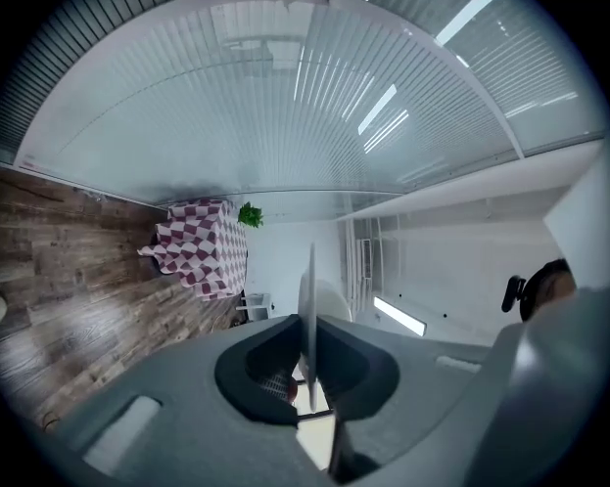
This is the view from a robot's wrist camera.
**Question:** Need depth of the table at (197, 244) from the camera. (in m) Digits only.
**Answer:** 0.79

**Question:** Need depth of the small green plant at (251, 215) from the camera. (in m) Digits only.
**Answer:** 1.05

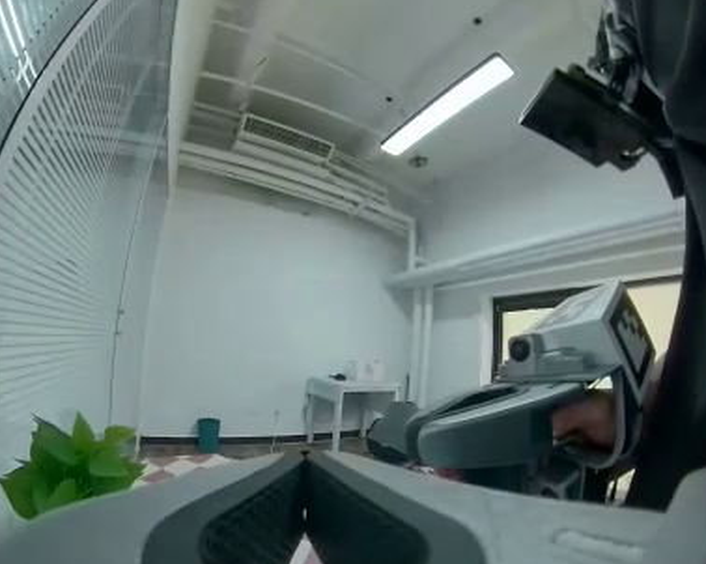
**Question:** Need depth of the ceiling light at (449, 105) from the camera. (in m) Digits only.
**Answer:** 1.86

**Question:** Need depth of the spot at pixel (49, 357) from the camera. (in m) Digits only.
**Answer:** 0.43

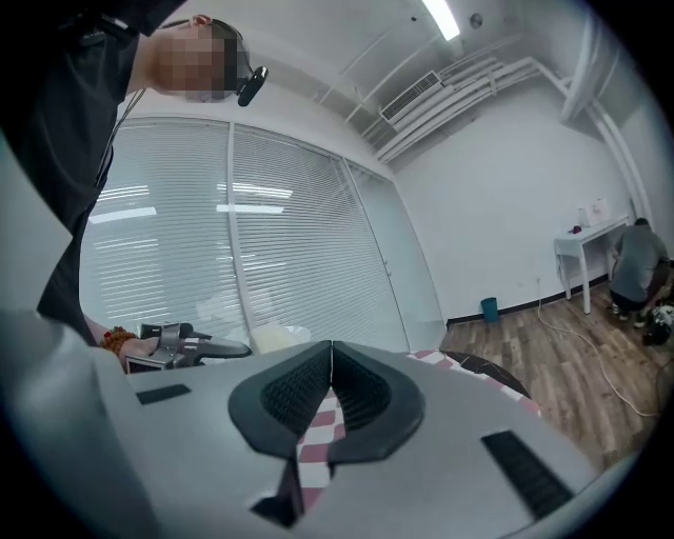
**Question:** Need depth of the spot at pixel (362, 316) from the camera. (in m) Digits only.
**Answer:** 1.02

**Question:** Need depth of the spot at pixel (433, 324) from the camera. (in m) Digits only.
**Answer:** 1.69

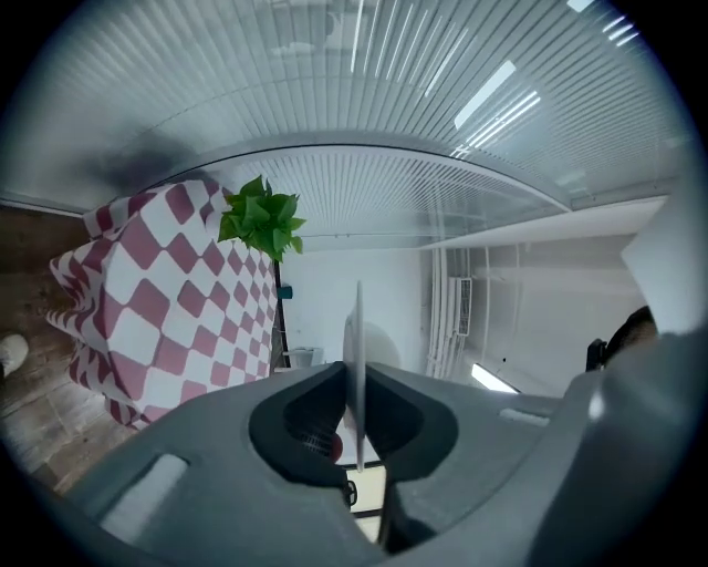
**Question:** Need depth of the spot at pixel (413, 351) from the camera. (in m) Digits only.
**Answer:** 3.16

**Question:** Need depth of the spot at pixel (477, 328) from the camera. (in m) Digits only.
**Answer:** 2.43

